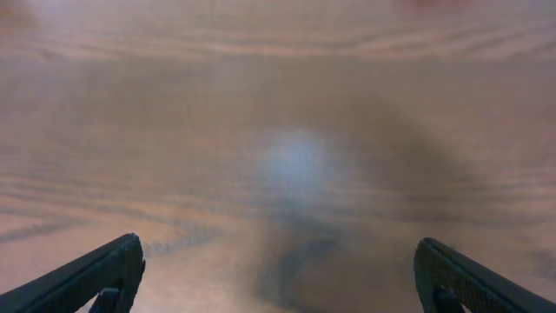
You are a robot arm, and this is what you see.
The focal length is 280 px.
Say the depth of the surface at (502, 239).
around 7.3 in
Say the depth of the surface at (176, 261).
around 7.5 in
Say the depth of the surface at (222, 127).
around 9.7 in
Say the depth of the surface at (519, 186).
around 8.0 in
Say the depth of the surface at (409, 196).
around 8.0 in
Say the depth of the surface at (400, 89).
around 10.1 in
